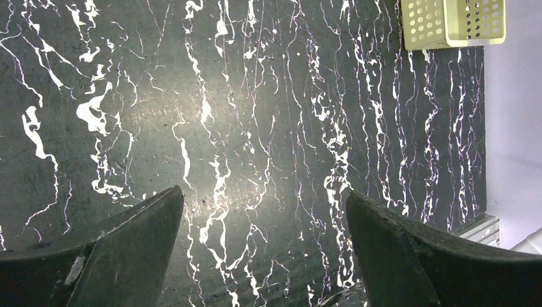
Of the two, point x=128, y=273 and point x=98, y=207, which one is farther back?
Point x=98, y=207 is the farther one.
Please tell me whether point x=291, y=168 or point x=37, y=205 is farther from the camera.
Point x=291, y=168 is further.
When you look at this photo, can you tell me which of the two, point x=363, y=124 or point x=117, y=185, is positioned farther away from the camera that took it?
That would be point x=363, y=124.
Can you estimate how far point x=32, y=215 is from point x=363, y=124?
Approximately 0.475 meters.
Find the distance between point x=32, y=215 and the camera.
0.275 meters.
